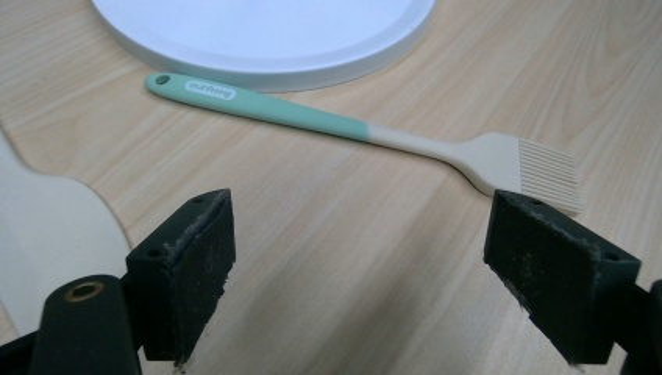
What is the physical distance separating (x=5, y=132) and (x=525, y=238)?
0.666ft

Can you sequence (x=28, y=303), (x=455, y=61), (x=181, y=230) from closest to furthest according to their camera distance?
1. (x=181, y=230)
2. (x=28, y=303)
3. (x=455, y=61)

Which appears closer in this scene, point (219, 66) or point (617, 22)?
point (219, 66)

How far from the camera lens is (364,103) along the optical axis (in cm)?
17.0

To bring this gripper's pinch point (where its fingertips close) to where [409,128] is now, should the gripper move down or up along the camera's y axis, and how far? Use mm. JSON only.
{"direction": "up", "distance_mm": 36}

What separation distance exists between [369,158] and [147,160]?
96 millimetres

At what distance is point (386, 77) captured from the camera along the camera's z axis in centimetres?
18.0

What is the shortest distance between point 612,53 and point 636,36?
28mm

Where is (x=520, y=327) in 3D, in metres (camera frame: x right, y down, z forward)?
(0.069, 0.051, 0.123)

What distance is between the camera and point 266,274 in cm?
12.6

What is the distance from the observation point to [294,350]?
4.50 inches

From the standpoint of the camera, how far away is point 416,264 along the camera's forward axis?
0.132m

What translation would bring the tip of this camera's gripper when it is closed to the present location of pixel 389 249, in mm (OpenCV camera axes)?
(13, 17, 20)

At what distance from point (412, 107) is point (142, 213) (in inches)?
5.19

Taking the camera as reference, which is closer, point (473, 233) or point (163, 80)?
point (473, 233)

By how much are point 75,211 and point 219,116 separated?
2.73 inches

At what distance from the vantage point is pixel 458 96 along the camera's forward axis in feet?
0.581

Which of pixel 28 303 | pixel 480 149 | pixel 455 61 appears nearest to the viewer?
pixel 28 303

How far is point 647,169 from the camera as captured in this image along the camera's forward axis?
0.534 feet

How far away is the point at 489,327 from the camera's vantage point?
0.122m

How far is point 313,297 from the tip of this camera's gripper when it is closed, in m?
0.037

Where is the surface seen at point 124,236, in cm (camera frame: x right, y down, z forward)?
(-7.9, 1.9, 12.8)

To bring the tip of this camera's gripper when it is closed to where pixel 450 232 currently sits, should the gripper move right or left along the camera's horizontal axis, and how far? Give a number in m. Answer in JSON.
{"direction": "right", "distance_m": 0.039}

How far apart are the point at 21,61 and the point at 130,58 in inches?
2.01

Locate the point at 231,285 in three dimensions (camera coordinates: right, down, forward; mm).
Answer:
(-36, 35, 123)

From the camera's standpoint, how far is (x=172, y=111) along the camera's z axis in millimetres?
158

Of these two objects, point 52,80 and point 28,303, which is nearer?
point 28,303
